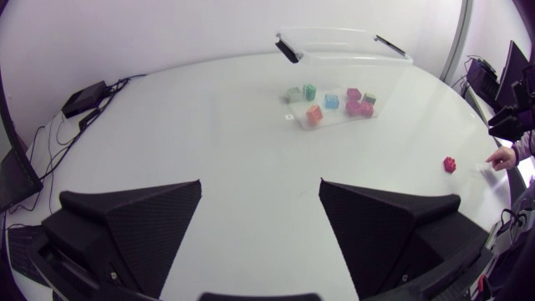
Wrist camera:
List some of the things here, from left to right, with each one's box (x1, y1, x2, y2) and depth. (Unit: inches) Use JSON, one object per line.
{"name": "clear plastic container", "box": [277, 28, 413, 130], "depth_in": 10.2}
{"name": "clear plastic lid", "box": [277, 28, 413, 66], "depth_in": 16.0}
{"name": "green cube", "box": [287, 87, 303, 103], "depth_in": 17.9}
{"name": "green cube", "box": [303, 84, 316, 101], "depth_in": 12.7}
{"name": "pink cube", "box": [307, 105, 323, 125], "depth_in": 14.9}
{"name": "blue cube", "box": [324, 94, 339, 109], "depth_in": 13.9}
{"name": "pink cube", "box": [345, 101, 361, 116], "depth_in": 15.0}
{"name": "pink cube", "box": [347, 88, 362, 101], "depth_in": 13.5}
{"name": "red block", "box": [360, 101, 374, 117], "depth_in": 15.3}
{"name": "green cube", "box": [363, 93, 376, 105], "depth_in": 14.3}

